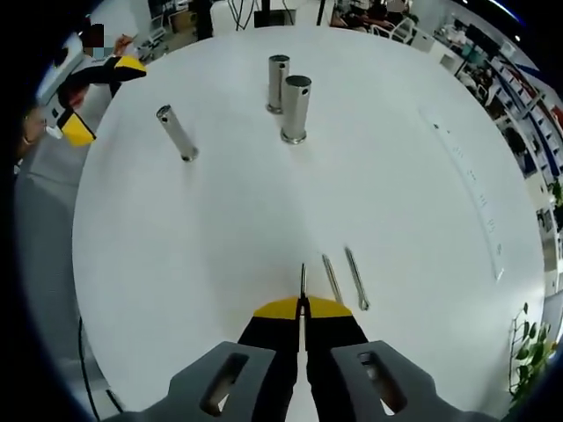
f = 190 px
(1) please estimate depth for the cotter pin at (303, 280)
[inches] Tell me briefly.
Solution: About 5.1 inches from the camera.
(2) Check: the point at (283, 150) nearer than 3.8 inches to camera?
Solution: no
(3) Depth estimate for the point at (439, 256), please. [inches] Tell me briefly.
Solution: Roughly 5.6 inches.
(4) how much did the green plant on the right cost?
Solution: can't tell from the photo
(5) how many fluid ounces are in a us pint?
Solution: there are 16 us fluid ounces in a us pint.
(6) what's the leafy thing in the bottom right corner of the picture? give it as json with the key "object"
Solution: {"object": "plant"}
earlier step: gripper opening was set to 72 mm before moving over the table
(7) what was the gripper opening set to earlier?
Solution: 72 mm
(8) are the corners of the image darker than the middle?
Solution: yes, the corners fade to black while the middle is bright.
